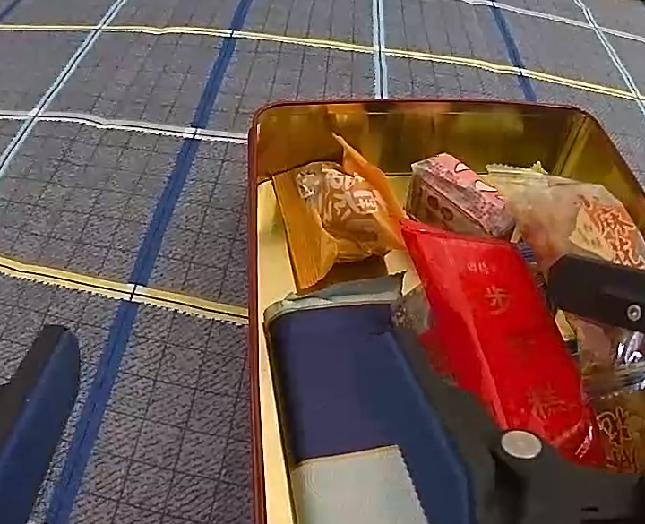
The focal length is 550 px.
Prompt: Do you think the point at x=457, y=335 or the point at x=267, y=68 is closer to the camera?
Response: The point at x=457, y=335

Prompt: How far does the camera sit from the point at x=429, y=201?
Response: 0.245 m

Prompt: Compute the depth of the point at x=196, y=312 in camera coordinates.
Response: 0.226 m

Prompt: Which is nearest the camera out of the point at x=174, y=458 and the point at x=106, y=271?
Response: The point at x=174, y=458

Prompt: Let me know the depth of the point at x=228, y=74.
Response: 0.332 m

